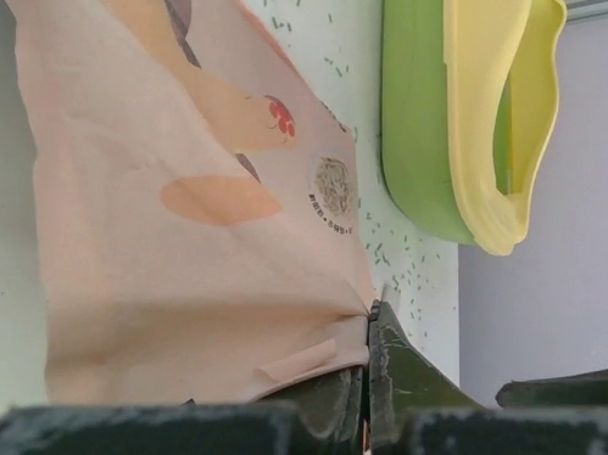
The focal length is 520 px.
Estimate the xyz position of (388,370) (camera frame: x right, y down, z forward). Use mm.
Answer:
(15, 26, 91)

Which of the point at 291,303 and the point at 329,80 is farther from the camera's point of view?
the point at 329,80

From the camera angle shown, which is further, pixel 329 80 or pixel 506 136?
pixel 506 136

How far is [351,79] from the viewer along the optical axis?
17.85 inches

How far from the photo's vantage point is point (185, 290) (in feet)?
0.46

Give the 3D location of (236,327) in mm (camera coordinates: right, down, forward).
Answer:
(-18, 27, 144)

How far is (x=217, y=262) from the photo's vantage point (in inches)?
5.66

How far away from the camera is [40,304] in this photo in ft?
0.67

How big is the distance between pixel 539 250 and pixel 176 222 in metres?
0.69

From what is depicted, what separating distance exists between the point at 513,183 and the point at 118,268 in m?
0.59

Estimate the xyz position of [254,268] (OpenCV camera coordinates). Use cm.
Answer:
(-1.3, 1.1, 14.6)

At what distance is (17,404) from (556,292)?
2.255 feet

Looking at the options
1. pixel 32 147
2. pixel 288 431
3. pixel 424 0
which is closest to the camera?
pixel 288 431

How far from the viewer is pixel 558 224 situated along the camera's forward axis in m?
0.71

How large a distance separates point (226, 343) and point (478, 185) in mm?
350

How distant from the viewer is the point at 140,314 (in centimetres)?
13.8

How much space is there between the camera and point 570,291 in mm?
694

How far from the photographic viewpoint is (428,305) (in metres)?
0.60

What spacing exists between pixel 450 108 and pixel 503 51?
69 mm

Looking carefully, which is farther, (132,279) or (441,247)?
(441,247)

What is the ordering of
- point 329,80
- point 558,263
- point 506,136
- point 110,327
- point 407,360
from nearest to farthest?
point 407,360, point 110,327, point 329,80, point 506,136, point 558,263

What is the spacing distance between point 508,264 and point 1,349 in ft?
2.25

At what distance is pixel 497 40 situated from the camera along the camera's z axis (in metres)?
0.43
